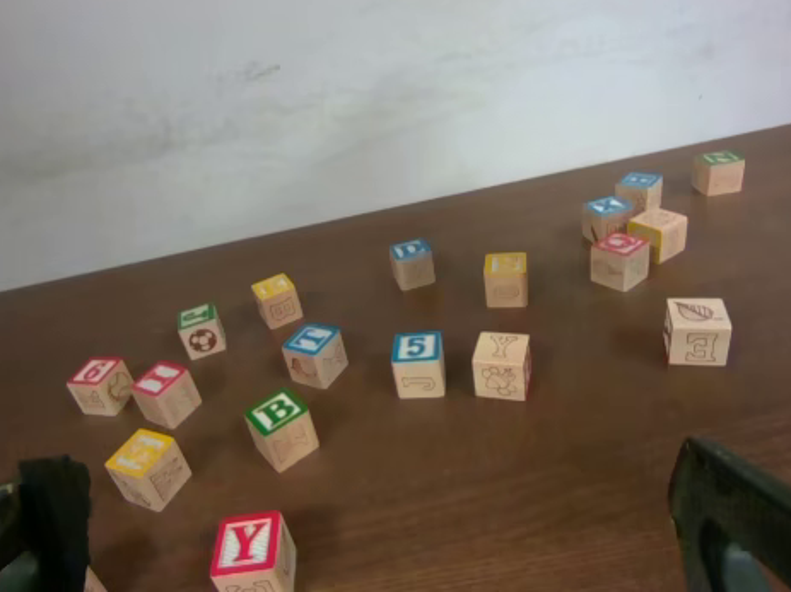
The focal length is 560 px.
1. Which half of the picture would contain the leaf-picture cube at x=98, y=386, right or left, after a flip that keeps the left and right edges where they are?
left
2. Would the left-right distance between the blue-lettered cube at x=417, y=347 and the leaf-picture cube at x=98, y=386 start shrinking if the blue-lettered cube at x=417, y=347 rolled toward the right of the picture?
no
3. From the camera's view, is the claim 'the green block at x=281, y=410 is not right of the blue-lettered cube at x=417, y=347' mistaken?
no
